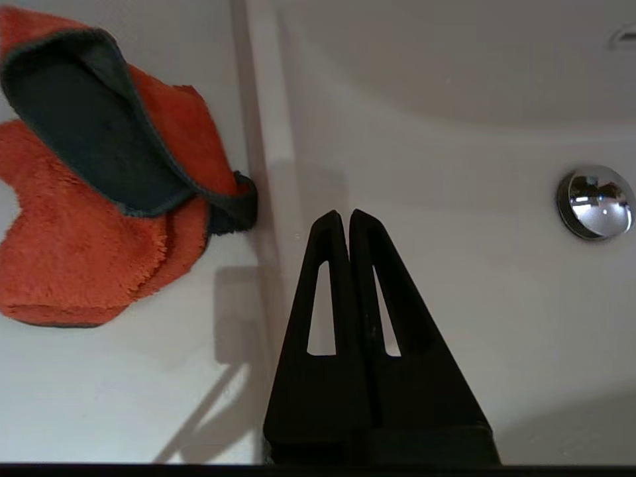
**Question:** Distance, the spot at <154, 246> to the spot at <556, 293>? Measure in cm.
**Answer:** about 31.8 cm

**Question:** So how far away from us is the spot at <154, 246> in this picture? Measure in cm.
**Answer:** about 22.2 cm

**Question:** Compute the depth of the spot at <169, 62> in camera coordinates. Measure in cm.
**Answer:** about 29.3 cm

